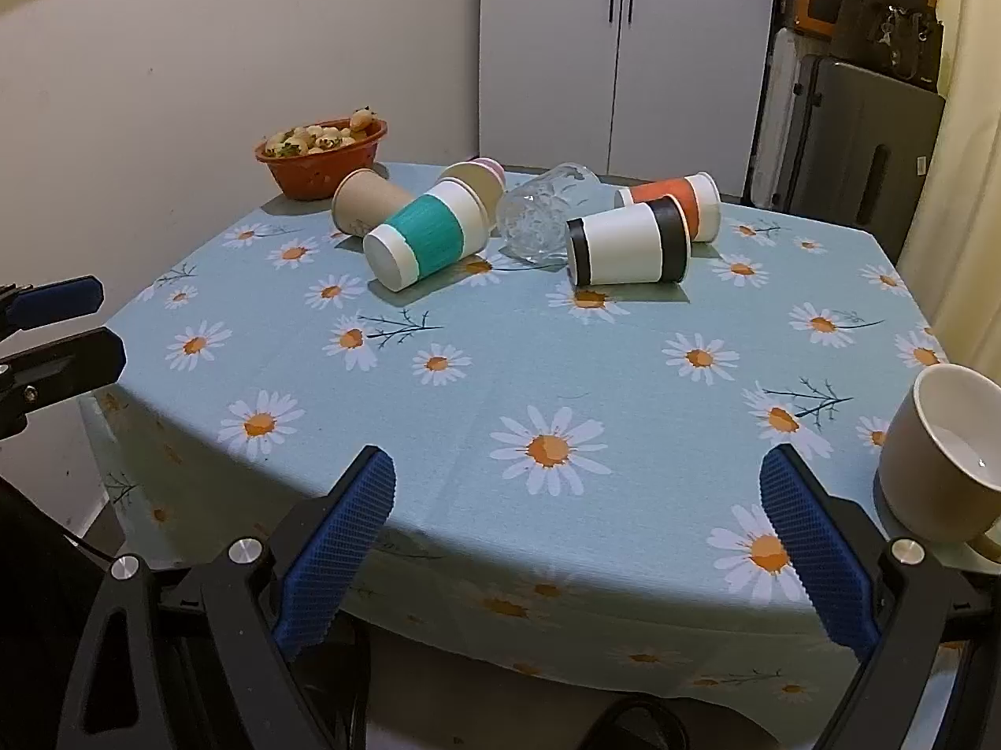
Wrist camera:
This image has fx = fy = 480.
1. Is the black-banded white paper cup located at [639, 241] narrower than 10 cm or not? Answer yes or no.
yes
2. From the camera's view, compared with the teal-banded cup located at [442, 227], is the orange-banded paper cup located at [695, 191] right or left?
right
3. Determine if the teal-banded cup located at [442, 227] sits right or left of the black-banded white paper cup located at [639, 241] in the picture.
left
